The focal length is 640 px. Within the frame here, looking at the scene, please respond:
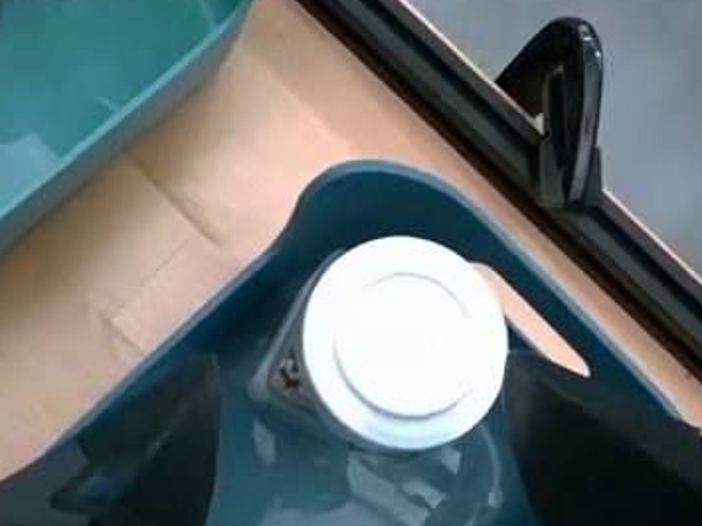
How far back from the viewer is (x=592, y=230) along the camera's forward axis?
257mm

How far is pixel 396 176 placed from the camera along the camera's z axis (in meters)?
0.18

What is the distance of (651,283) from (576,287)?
2.7 centimetres

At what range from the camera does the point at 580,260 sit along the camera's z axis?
0.27 metres

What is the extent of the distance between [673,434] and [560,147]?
0.635 ft

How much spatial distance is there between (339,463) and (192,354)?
0.228 ft

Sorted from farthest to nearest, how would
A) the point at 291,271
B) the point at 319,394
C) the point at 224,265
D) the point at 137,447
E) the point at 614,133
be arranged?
the point at 614,133
the point at 224,265
the point at 291,271
the point at 319,394
the point at 137,447

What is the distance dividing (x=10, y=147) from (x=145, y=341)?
8.9 centimetres

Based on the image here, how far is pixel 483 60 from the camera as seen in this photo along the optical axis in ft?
4.27

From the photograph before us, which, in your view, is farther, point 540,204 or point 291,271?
point 540,204

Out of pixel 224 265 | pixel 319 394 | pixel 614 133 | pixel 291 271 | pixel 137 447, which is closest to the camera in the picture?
pixel 137 447

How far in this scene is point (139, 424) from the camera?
0.247ft

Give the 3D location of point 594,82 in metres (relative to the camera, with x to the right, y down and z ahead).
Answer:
(0.089, -0.066, 0.245)

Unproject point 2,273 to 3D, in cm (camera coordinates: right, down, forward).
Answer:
(-12.6, 0.4, 22.3)

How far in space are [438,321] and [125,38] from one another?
187 millimetres

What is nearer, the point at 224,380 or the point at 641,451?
the point at 641,451

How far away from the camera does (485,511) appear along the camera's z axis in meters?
0.24

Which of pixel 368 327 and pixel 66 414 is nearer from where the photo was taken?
pixel 368 327

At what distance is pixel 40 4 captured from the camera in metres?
0.25

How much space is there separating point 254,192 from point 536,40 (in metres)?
0.14

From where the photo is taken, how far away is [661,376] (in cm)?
26.4

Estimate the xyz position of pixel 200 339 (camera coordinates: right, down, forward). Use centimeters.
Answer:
(-4.7, 2.4, 19.8)

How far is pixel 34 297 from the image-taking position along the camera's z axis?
22.3 cm
